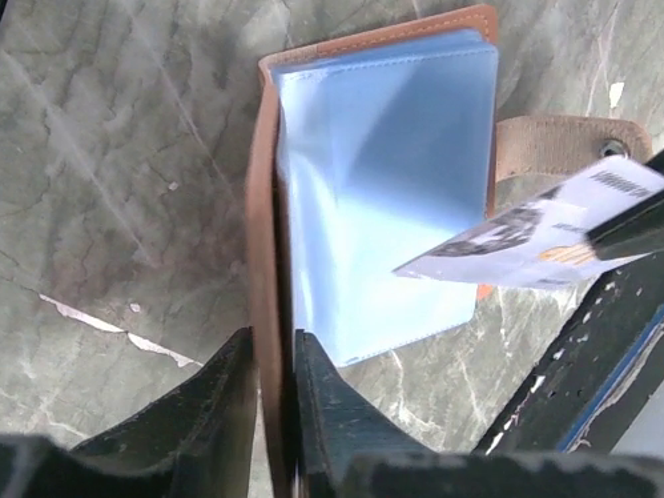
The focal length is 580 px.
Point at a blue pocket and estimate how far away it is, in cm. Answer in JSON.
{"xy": [385, 137], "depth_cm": 15.9}
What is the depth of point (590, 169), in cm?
10.2
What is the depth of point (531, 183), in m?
0.224
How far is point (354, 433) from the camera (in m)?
0.081
